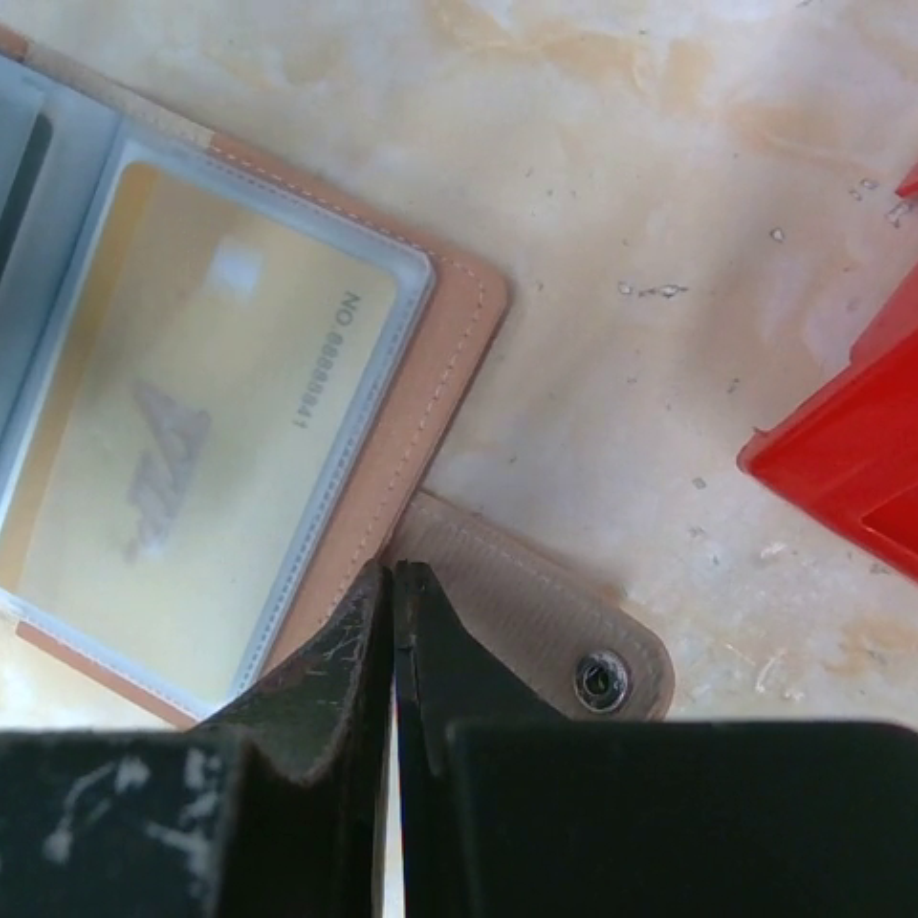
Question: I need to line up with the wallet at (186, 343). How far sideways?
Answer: left by 3.8 cm

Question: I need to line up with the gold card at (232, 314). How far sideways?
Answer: left by 2.9 cm

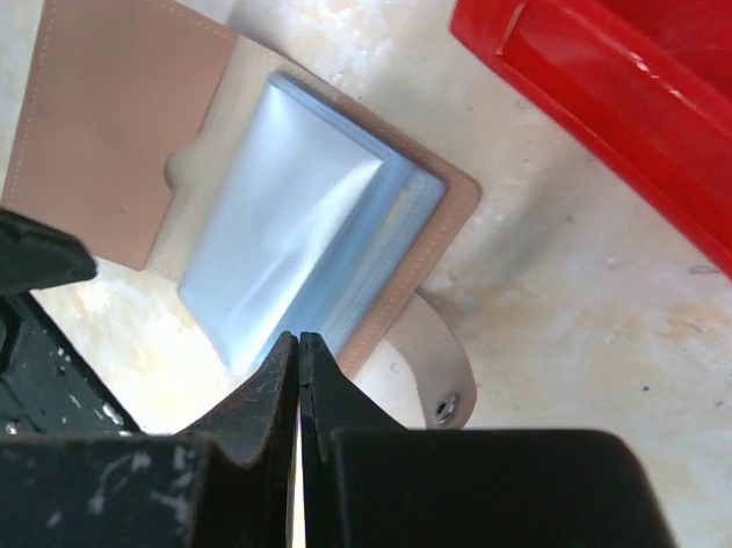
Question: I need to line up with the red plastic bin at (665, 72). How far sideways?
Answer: right by 6.8 cm

